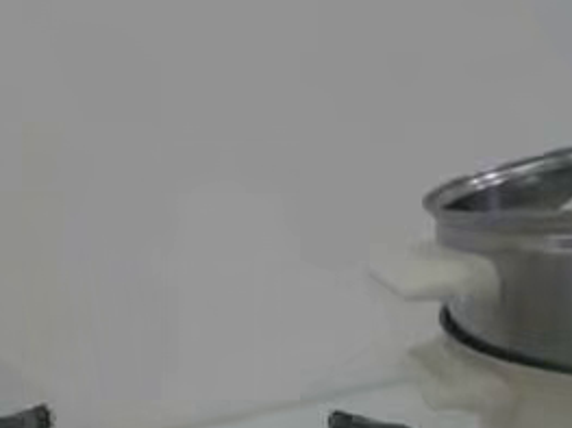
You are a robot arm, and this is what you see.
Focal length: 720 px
point (294,142) distance from lens (centimetres): 71.5
point (490,422) to point (251,9) straight line (centimetres): 44.9
estimated depth of point (181,407) (centimetres): 72.2
depth reading for point (338,146) (centimetres): 72.0
point (490,422) depth estimate (centimetres): 41.1
Euclidean point (338,146)–point (181,407) (centimetres): 30.6
